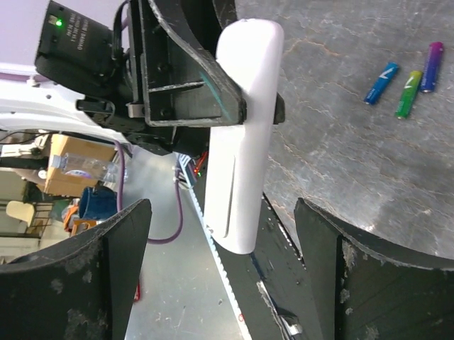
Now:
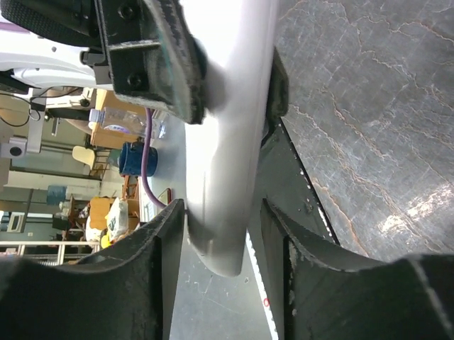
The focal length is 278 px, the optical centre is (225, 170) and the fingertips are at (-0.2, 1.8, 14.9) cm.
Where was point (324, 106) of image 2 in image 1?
[276, 142]
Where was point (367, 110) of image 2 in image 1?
[308, 143]
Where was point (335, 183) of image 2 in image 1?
[290, 202]
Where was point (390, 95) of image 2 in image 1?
[322, 131]
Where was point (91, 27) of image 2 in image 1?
[102, 82]
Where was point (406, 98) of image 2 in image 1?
[333, 133]
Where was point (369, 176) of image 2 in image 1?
[315, 192]
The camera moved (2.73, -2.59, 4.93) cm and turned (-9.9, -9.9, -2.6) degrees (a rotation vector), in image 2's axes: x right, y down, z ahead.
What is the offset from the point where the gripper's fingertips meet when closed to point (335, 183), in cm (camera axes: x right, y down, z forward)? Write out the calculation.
Match in image 1: (290, 202)
Lens distortion: small
Without the rotation = (290, 202) rotated by (9.9, 9.9, 2.6) degrees = (342, 158)
Parallax in y = 158 - 183 = -25 px
Pixels from centre = 158 - 170 = -12 px
Depth = (focal length * move down - pixels from centre * move ahead) / parallax = (278 * (-2.59) - (-12) * 4.93) / (-25) = (-720.02 - (-59.16)) / (-25) = -660.86 / (-25) = 26.4 cm
Right of the camera = (x - centre x) * depth / focal length = (335 - 225) * 26.4 / 278 = 10.4 cm
Down from the camera = (y - centre y) * depth / focal length = (183 - 170) * 26.4 / 278 = 1.2 cm
Offset = (right, down, depth) - fingertips = (10.4, 1.2, 26.4) - (-0.2, 1.8, 14.9) = (10.6, -0.6, 11.5) cm
Is that point where the fingertips would close? no
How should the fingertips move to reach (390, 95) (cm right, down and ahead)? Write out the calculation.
Match in image 1: (322, 131)
Lens distortion: small, but there's too little parallax to triangulate reliably
Depth by eye: about 23.4 cm
Right of the camera = (x - centre x) * depth / focal length = (390 - 225) * 23.4 / 278 = 13.9 cm
Down from the camera = (y - centre y) * depth / focal length = (95 - 170) * 23.4 / 278 = -6.3 cm
Offset = (right, down, depth) - fingertips = (13.9, -6.3, 23.4) - (-0.2, 1.8, 14.9) = (14.1, -8.1, 8.5) cm
Is that point where the fingertips would close? no
